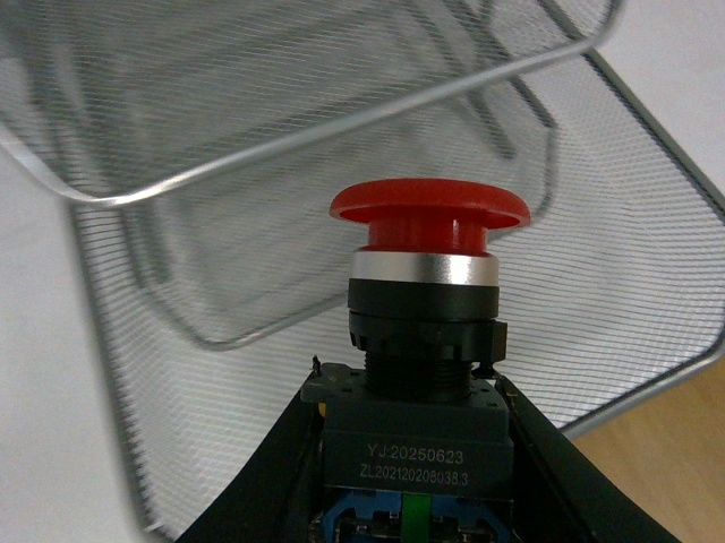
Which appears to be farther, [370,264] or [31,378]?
[31,378]

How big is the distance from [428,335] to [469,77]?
15.1cm

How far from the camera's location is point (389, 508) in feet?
0.247

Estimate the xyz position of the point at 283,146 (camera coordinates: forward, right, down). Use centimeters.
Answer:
(18.6, -3.2, -5.4)

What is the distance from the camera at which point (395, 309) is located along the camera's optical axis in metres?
0.079

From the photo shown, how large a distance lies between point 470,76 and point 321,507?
17.4 cm

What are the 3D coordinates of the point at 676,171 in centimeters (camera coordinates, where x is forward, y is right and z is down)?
(18.6, 13.0, -4.4)

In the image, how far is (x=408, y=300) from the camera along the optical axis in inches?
3.07

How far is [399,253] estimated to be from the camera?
7.9 centimetres

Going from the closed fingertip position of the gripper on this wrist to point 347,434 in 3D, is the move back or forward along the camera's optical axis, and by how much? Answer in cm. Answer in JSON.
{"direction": "back", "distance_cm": 2.5}

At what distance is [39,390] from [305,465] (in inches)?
11.09

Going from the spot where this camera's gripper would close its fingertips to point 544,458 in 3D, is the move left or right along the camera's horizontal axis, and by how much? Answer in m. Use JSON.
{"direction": "right", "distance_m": 0.021}

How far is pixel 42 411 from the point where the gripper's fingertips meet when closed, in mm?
271

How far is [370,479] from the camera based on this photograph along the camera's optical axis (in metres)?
0.074

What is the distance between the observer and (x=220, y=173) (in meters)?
0.177

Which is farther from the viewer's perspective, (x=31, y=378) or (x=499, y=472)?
(x=31, y=378)

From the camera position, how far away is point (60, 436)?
0.264m

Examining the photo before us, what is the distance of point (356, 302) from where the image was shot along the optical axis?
0.084 m

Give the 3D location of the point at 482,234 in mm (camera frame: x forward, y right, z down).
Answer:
(83, 22, -8)

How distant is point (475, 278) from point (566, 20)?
0.178 meters

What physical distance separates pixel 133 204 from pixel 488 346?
14.0 centimetres

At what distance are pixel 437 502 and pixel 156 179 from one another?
14.6 cm

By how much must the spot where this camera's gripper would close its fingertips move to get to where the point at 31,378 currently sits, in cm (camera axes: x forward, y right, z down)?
(17.7, -21.5, 4.1)

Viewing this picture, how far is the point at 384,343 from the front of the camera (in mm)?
79
